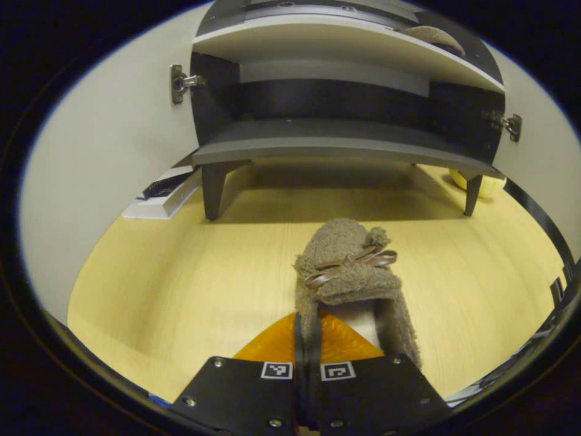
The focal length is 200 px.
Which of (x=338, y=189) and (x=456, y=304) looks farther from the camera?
(x=338, y=189)

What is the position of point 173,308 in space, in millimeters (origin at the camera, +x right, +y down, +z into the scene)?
(-139, 118, 172)

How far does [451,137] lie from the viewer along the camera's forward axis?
10.83 inches

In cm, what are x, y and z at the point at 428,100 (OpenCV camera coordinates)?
(33.9, -34.0, 30.5)

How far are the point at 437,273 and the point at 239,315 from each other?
237mm

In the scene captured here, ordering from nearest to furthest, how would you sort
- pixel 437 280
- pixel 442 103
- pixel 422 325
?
pixel 422 325
pixel 437 280
pixel 442 103

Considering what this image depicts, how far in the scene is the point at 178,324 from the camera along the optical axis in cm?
15.6

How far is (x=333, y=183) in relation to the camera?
1.182 ft

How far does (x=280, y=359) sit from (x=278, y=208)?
0.258m

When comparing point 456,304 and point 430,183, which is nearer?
point 456,304

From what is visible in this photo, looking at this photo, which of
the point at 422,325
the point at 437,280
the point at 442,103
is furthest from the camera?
the point at 442,103

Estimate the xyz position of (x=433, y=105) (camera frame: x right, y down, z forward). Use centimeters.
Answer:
(34.0, -31.8, 29.5)

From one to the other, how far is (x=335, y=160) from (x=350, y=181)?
0.125 meters

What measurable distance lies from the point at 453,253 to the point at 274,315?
256 millimetres

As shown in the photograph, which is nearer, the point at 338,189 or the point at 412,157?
the point at 412,157

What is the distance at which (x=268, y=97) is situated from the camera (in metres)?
0.353

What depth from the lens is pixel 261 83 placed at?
326 mm

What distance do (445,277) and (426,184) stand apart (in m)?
0.270

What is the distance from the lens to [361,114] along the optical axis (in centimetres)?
37.0

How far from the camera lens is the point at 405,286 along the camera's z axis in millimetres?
177

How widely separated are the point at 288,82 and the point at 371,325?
49.0cm

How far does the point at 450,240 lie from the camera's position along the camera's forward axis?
0.219 metres

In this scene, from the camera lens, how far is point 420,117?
344mm
